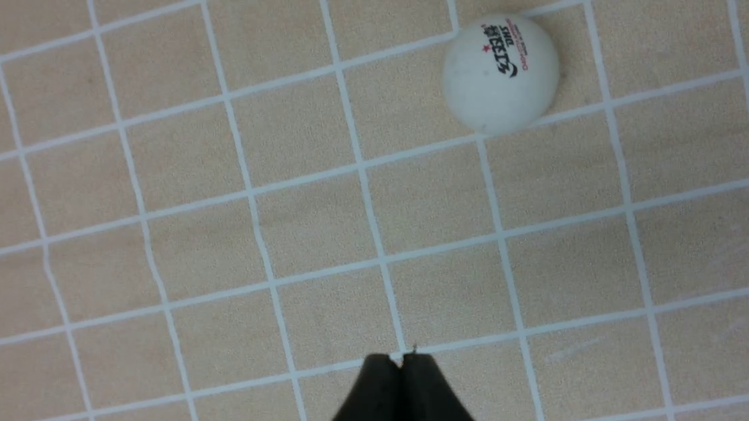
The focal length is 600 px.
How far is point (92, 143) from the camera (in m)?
0.255
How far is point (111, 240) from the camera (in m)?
0.258
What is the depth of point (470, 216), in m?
0.235
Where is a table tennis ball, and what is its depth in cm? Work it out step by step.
Pixel: (501, 62)
Edge pixels: (443, 74), (558, 74)
Size in pixels = 558 - 443 = 115 px
Actual size ~ 3.8 cm
Distance = focal length * actual size / size in pixels = 600 * 3.8 / 115 = 19.8 cm
